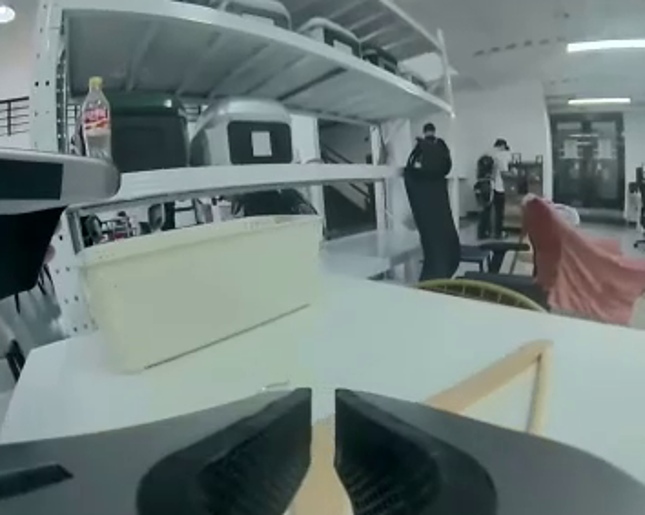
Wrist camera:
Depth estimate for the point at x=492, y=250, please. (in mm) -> 1263 millimetres.
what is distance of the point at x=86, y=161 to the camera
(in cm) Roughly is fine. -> Looks like 12 centimetres.
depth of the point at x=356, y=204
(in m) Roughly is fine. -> The camera is 4.90 metres from the point at x=356, y=204.
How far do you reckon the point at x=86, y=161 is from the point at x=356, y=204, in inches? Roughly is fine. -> Roughly 194 inches.
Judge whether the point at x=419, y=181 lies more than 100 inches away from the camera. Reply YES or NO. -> NO
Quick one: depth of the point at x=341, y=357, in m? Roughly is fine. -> The camera is 0.30 metres from the point at x=341, y=357.
